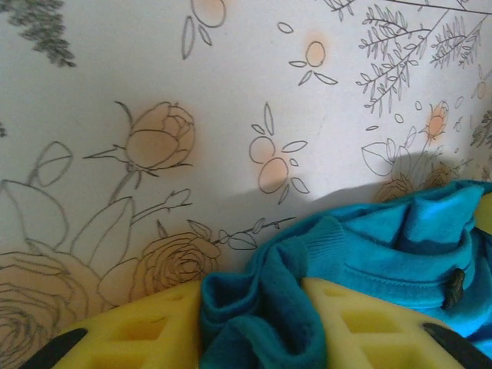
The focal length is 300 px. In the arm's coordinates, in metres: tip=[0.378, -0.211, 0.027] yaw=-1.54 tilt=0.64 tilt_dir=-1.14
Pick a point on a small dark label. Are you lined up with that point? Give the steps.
Small dark label: pixel (456, 286)
Going straight down, the gripper lands at: (238, 281)
Offset right in the picture ≈ 0.090 m
Offset up in the picture ≈ -0.019 m
Picture right, in the arm's axes = (cos(yaw), sin(yaw)) = (cos(-1.54), sin(-1.54)) = (0.031, -1.000)
Picture up, in the arm's axes = (-sin(yaw), cos(yaw)) = (1.000, 0.031)
Move = offset right × picture right + offset up × picture up = 0.090 × (0.031, -1.000) + (-0.019) × (1.000, 0.031) = (-0.016, -0.091) m
New position = tip + move = (0.378, -0.211) + (-0.016, -0.091) = (0.362, -0.302) m
Distance to move = √((-0.016)² + (-0.091)²) = 0.092 m
Lined up (within 0.02 m)? 0.092 ≥ 0.02, so no
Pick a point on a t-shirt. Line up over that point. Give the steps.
T-shirt: pixel (400, 246)
Going straight down, the gripper lands at: (238, 281)
Offset right in the picture ≈ 0.074 m
Offset up in the picture ≈ -0.001 m
Picture right, in the arm's axes = (cos(yaw), sin(yaw)) = (cos(-1.54), sin(-1.54)) = (0.031, -1.000)
Picture up, in the arm's axes = (-sin(yaw), cos(yaw)) = (1.000, 0.031)
Move = offset right × picture right + offset up × picture up = 0.074 × (0.031, -1.000) + (-0.001) × (1.000, 0.031) = (0.001, -0.074) m
New position = tip + move = (0.378, -0.211) + (0.001, -0.074) = (0.379, -0.285) m
Distance to move = √(0.001² + (-0.074)²) = 0.074 m
Lined up before the move (within 0.02 m)? 0.074 ≥ 0.02, so no
